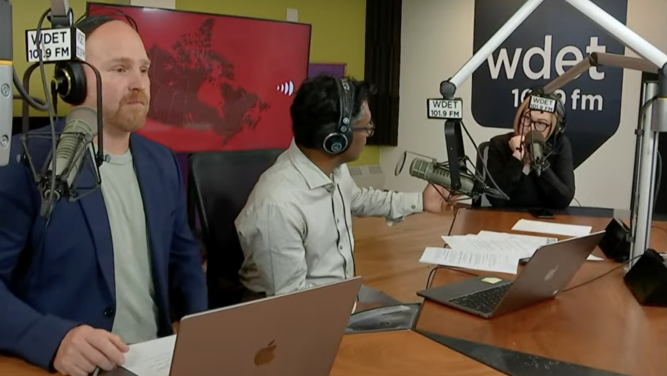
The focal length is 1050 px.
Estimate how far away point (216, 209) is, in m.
2.652
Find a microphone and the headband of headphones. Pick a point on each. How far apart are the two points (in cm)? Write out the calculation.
Microphone: pixel (67, 156), depth ≈ 173.3 cm
Headband of headphones: pixel (74, 69), depth ≈ 188.3 cm
Offset in the image plane ≈ 16.2 cm
Depth offset = 188.3 - 173.3 = 15.0 cm
Distance = √(offset in the image plane² + depth offset²) = √(16.2² + 15.0²) = 22.1 cm
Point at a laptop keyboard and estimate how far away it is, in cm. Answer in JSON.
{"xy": [483, 299], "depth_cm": 232.8}
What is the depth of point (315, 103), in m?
2.663
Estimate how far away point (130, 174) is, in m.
2.301
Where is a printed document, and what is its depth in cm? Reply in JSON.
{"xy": [472, 259], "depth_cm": 270.2}
